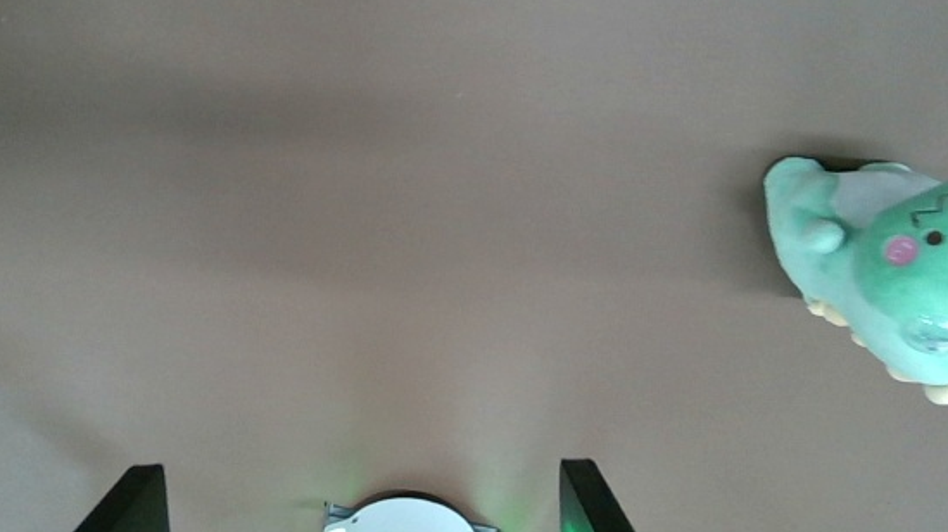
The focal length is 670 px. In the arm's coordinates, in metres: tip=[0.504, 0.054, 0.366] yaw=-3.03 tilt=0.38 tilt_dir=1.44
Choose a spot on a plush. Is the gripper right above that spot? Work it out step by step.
Plush: at (865, 235)
Spot straight below the gripper: (433, 79)
Error right in the picture ≈ 0.269 m
Error up in the picture ≈ -0.062 m
Picture right, in the arm's axes = (cos(yaw), sin(yaw)) = (cos(-3.03), sin(-3.03)) = (-0.994, -0.111)
Picture up, in the arm's axes = (-sin(yaw), cos(yaw)) = (0.111, -0.994)
Move = error right · picture right + error up · picture up = 0.269 · (-0.994, -0.111) + (-0.062) · (0.111, -0.994) = (-0.274, 0.032) m
New position = tip + move = (0.504, 0.054) + (-0.274, 0.032) = (0.230, 0.086) m
Length of the move = √((-0.274)² + 0.032²) = 0.276 m
Lined up (within 0.02 m)? 0.276 ≥ 0.02, so no
